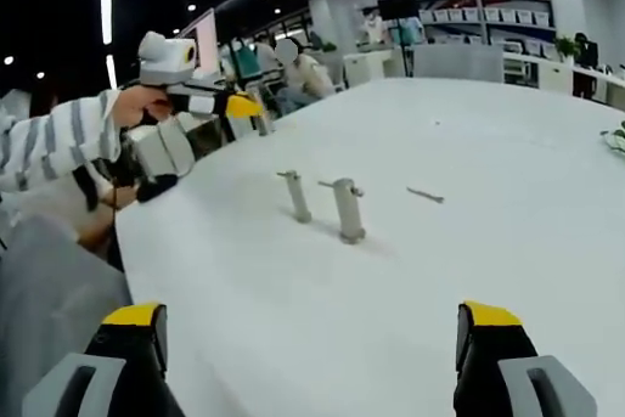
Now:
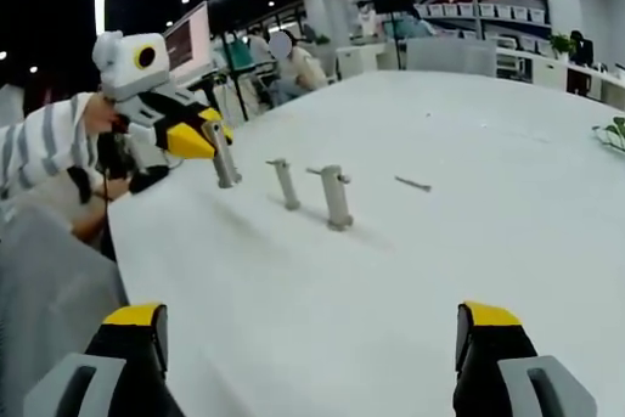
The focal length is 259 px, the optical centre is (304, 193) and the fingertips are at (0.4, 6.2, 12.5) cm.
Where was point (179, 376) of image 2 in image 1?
[181, 381]
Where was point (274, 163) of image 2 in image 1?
[285, 175]
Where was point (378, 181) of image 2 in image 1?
[390, 192]
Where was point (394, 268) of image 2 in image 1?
[406, 281]
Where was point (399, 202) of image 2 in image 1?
[411, 214]
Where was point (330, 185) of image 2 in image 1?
[342, 198]
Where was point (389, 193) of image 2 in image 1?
[401, 205]
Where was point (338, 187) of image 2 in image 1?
[351, 200]
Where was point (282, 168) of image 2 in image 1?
[293, 180]
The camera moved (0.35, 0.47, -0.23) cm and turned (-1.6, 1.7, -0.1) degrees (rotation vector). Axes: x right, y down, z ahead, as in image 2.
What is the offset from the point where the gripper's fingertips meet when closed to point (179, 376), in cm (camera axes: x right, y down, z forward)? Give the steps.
In image 1: (181, 381)
Lens distortion: too large to triangulate
Depth by eye ≈ 14.9 cm
Right of the camera ≈ -9.9 cm
Down from the camera ≈ 14.5 cm
From the fingertips = (right, down, depth) - fingertips = (-9.9, 14.5, 14.9) - (0.4, 6.2, 12.5) = (-10.3, 8.3, 2.4) cm
Between the fingers? no
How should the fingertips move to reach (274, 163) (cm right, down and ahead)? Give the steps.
In image 1: (285, 175)
Lens distortion: small
Corrected for the turn = (285, 175) rotated by (1.6, -1.7, 0.1) degrees = (277, 168)
Shift in y = 168 - 163 = 5 px, too small to triangulate
Depth by eye ≈ 28.1 cm
Right of the camera = (x - centre x) × depth / focal length = (274 - 304) × 28.1 / 259 = -3.3 cm
Down from the camera = (y - centre y) × depth / focal length = (163 - 193) × 28.1 / 259 = -3.3 cm
From the fingertips = (right, down, depth) - fingertips = (-3.3, -3.3, 28.1) - (0.4, 6.2, 12.5) = (-3.7, -9.5, 15.6) cm
Between the fingers? no
